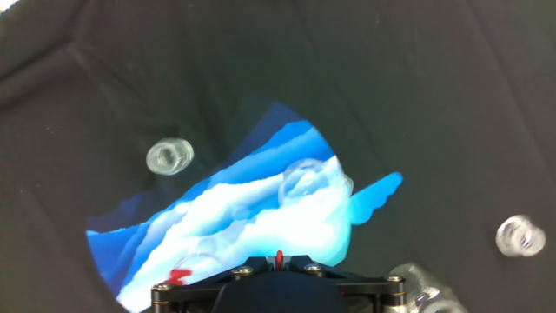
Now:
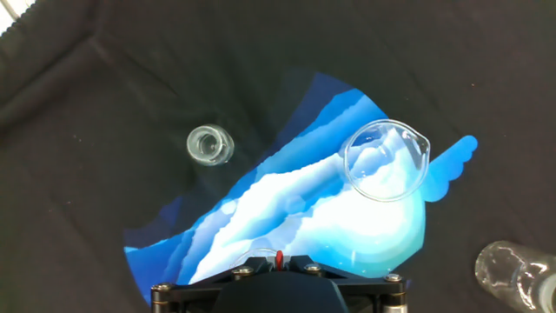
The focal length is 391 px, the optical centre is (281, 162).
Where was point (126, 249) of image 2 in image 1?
[88, 232]
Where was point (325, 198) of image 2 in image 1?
[267, 210]
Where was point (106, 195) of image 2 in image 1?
[73, 185]
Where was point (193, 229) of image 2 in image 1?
[148, 223]
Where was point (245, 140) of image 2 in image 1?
[203, 152]
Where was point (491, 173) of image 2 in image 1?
[409, 206]
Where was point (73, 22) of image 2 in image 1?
[55, 23]
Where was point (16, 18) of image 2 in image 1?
[2, 12]
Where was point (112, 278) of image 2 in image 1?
[73, 257]
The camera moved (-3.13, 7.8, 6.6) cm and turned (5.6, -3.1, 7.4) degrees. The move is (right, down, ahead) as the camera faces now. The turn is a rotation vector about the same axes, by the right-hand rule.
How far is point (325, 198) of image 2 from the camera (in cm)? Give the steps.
Same point in image 1: (267, 210)
Lens distortion: small
Corrected for the turn = (267, 210) rotated by (-5.6, 3.1, -7.4) degrees = (297, 249)
Disparity in y = 249 - 198 = 51 px
Pixels from centre = 249 - 162 = 87 px
Depth = (focal length * move down - pixels from centre * move ahead) / disparity = (391 * 7.8 - 87 * 6.6) / 51 = (3049.8 - 574.2) / 51 = 2475.6 / 51 = 48.5 cm
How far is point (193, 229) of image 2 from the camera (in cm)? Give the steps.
Same point in image 1: (148, 223)
Lens distortion: small
Corrected for the turn = (148, 223) rotated by (-5.6, 3.1, -7.4) degrees = (180, 277)
Disparity in y = 277 - 229 = 48 px
Pixels from centre = 277 - 162 = 115 px
Depth = (focal length * move down - pixels from centre * move ahead) / disparity = (391 * 7.8 - 115 * 6.6) / 48 = (3049.8 - 759) / 48 = 2290.8 / 48 = 47.7 cm
